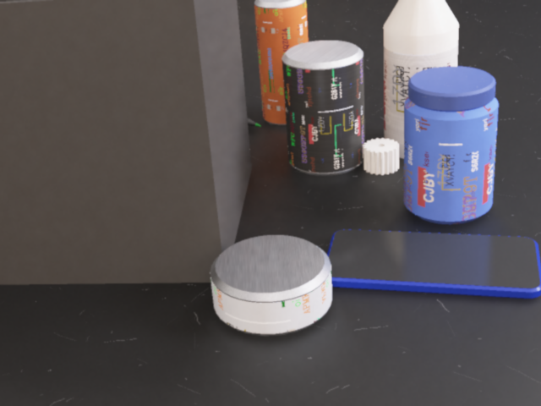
<question>What distance is pixel column 429, row 8 from the camera at?</question>
<answer>Roughly 0.740 metres</answer>
<question>Is the gap between the camera and the jar at column 450, row 144 smaller than 0.35 metres? (Y/N)</question>
<answer>N</answer>
<question>Quick sanity check: the can at column 273, row 42 more than 1.1 metres out from the camera? (Y/N)</question>
<answer>N</answer>
<question>I need to know: is the phone at column 436, row 263 over 0.27 metres from the camera? (Y/N)</question>
<answer>Y</answer>
<question>How far away does pixel column 275, row 271 sit from the point where this was shot?</question>
<answer>Roughly 0.571 metres</answer>
